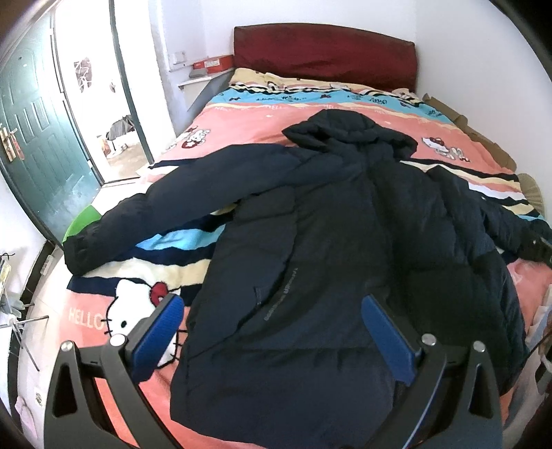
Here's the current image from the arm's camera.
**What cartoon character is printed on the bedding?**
Hello Kitty

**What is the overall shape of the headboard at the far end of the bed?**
It is a wide rectangle with a gently curved top edge.

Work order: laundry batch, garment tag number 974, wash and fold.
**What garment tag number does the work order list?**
974

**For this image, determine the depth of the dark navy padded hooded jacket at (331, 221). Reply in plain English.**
Roughly 292 millimeters.

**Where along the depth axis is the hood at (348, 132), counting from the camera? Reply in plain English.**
Estimated at 470 millimeters.

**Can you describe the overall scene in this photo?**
A dark hooded jacket is spread out on a bed with colourful cartoon-print bedding in a room with white walls. A door stands at the left, and gripper fingers with blue pads reach in from the bottom of the view.

